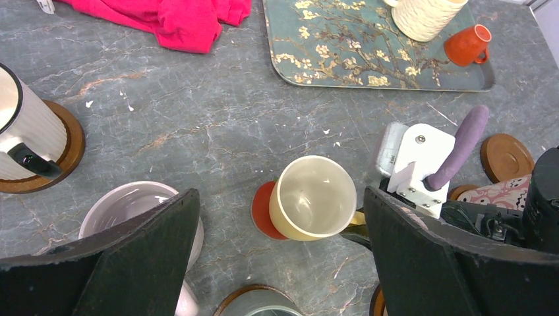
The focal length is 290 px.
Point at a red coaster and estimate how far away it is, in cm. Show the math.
Pixel: (261, 202)
Opposite edges: (260, 187), (272, 238)
Size in the image = √((272 − 260)² + (238 − 187)²) = 52 px
Real size ≈ 6.6 cm
Depth = focal length × real size / size in the image = 290 × 6.6 / 52 = 36.8 cm
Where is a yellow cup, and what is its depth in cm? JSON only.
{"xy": [313, 200], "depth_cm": 35.9}
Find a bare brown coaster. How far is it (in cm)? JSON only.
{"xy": [35, 184], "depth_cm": 29.7}
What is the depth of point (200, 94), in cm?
39.2
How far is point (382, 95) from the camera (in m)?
0.48
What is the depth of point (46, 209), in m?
0.30
